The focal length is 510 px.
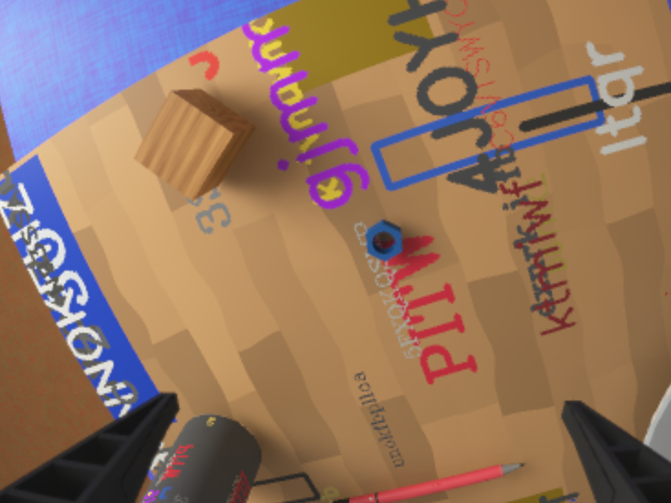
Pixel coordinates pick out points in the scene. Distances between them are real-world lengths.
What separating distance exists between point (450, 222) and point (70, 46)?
21.6 centimetres

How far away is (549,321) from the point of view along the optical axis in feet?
0.799

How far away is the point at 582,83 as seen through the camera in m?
0.206

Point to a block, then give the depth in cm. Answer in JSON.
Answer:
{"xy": [192, 141], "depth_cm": 20.6}

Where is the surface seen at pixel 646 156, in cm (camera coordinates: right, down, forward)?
(14.7, -4.9, 21.1)

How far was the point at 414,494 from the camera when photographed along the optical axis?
28.1 cm

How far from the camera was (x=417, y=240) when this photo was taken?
241 mm

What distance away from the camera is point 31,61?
23.7cm

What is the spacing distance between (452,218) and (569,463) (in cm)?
17.2

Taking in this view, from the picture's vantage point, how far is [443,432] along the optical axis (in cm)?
27.3

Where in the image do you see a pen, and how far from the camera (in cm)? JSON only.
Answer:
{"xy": [425, 487], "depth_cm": 28.1}

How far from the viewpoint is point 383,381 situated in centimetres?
26.7

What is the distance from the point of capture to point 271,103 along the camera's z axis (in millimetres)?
229

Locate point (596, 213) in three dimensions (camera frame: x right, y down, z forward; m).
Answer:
(0.125, -0.021, 0.223)

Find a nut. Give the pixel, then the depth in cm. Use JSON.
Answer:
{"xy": [375, 247], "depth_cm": 23.9}
